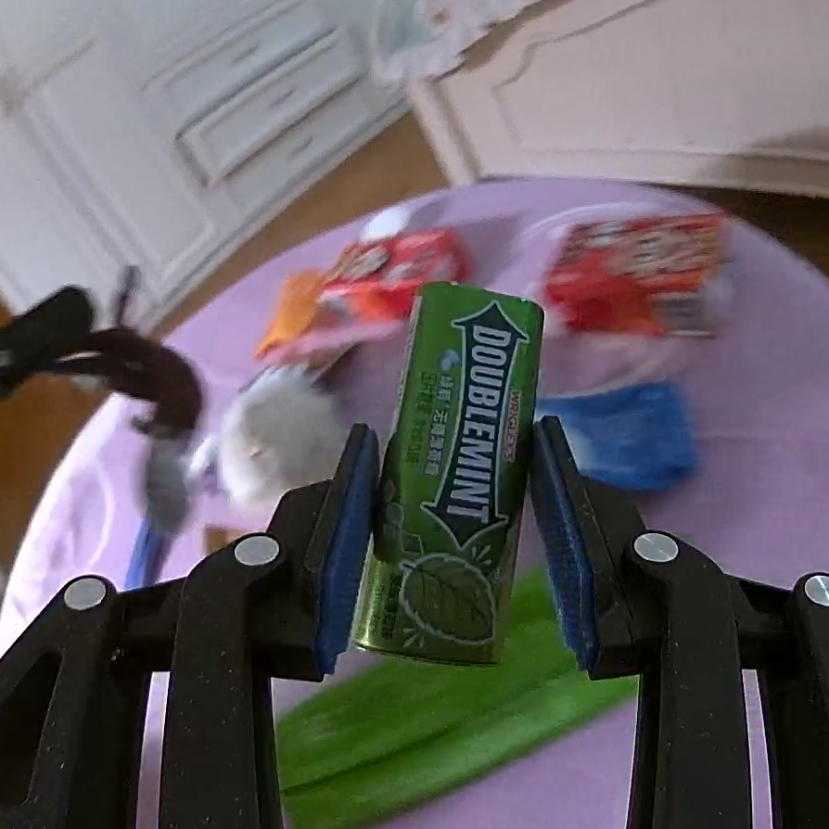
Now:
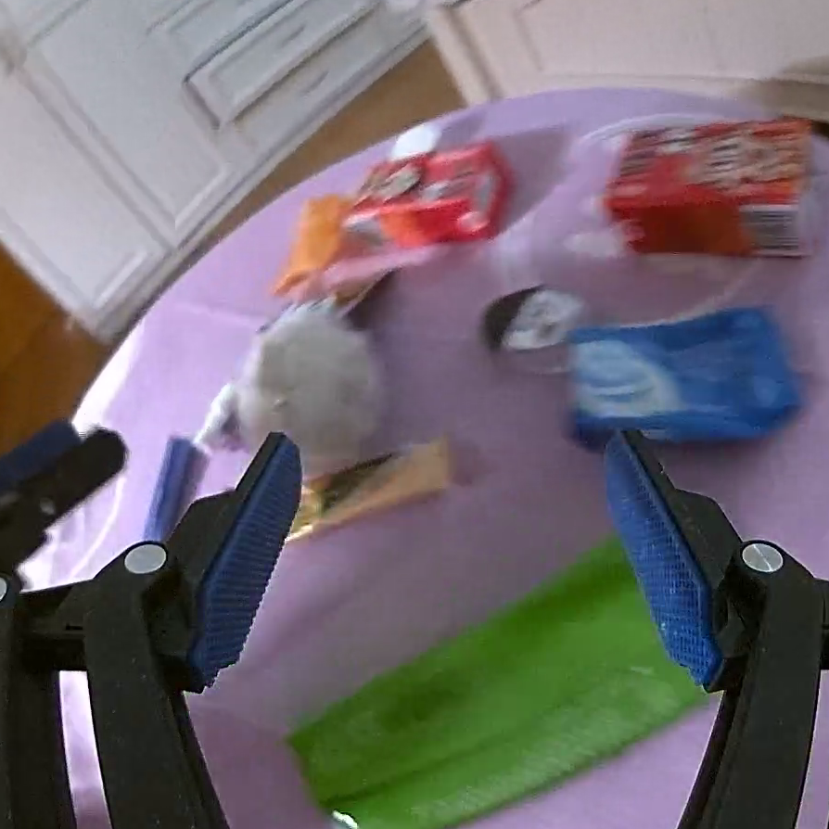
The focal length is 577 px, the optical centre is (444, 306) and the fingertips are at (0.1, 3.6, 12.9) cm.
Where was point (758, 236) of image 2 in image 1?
[671, 320]
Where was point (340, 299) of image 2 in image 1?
[312, 366]
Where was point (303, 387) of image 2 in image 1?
[277, 439]
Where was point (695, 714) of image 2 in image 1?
[595, 721]
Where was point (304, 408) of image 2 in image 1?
[277, 457]
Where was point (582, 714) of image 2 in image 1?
[500, 718]
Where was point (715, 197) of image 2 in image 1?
[634, 286]
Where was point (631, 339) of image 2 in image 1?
[558, 408]
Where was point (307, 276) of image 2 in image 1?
[283, 344]
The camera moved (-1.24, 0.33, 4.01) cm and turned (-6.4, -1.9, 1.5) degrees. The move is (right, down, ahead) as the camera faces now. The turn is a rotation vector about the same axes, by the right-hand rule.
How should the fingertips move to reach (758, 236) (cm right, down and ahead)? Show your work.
In image 1: (671, 320)
Lens distortion: too large to triangulate
Estimated depth: about 20.1 cm
Right of the camera: about 12.3 cm
Down from the camera: about -2.7 cm
Offset = (right, down, depth) - fingertips = (12.3, -2.7, 20.1) - (0.1, 3.6, 12.9) = (12.2, -6.3, 7.2) cm
Between the fingers? no
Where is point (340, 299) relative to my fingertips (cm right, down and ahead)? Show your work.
In image 1: (312, 366)
Lens distortion: small
With the camera's turn undone = (312, 366) rotated by (6.4, 1.9, -1.5) degrees = (333, 304)
Disparity in x = 333 - 340 = -7 px, too small to triangulate
Estimated depth: about 32.5 cm
Right of the camera = (x - centre x) * depth / focal length = (340 - 444) * 32.5 / 577 = -5.9 cm
Down from the camera = (y - centre y) * depth / focal length = (299 - 306) * 32.5 / 577 = -0.4 cm
Offset = (right, down, depth) - fingertips = (-5.9, -0.4, 32.5) - (0.1, 3.6, 12.9) = (-6.0, -4.0, 19.6) cm
Between the fingers? no
